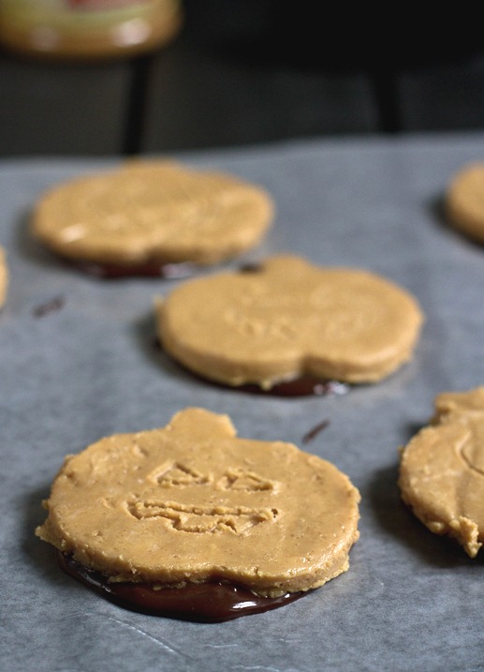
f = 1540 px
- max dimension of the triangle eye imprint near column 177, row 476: 1.4 centimeters
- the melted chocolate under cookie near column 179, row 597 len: 5.2 centimeters
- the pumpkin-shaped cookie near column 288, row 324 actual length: 7.1 centimeters
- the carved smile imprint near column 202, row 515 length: 3.2 centimeters
